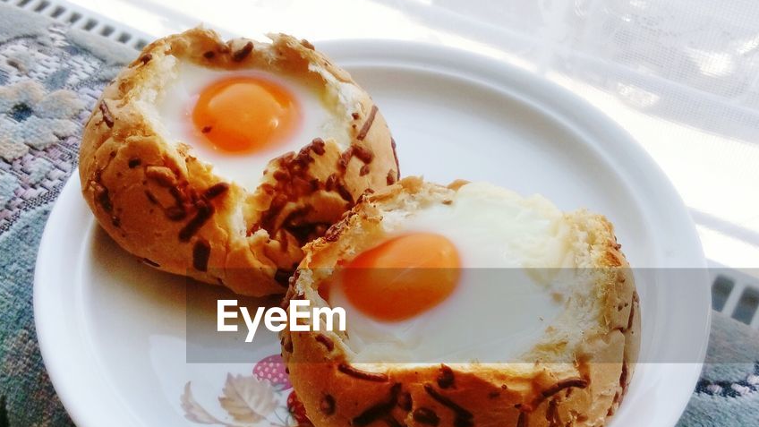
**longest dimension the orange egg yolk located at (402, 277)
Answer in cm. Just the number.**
3.4

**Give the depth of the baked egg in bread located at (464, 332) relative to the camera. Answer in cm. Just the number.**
35.1

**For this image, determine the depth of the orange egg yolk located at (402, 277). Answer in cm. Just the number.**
35.8

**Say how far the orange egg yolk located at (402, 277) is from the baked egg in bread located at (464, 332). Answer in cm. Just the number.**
2.4

